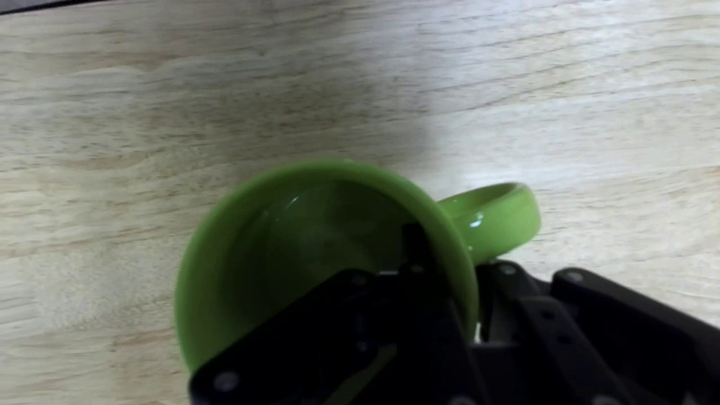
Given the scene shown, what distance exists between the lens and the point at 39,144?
24.4 cm

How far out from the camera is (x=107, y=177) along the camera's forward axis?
0.25 m

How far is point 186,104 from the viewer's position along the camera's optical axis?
0.24 meters

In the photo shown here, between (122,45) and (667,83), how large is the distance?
1.031ft

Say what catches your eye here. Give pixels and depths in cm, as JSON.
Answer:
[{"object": "handle", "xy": [506, 219], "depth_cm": 15.1}]

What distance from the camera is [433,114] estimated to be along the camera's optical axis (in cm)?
24.0

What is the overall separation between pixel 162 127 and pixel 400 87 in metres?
0.14

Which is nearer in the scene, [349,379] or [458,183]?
[349,379]

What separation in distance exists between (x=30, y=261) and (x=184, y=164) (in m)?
0.11

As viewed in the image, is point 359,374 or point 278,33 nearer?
point 359,374

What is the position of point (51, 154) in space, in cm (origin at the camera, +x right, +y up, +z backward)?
(-18.4, 3.0, -24.4)

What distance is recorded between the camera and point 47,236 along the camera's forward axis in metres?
0.25

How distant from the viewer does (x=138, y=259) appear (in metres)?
0.25

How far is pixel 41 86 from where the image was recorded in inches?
9.46

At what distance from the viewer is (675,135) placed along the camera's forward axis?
0.789 feet

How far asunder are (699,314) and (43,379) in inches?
16.08

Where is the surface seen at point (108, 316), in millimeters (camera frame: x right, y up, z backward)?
(-156, -69, -255)

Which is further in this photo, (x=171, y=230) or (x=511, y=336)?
(x=171, y=230)
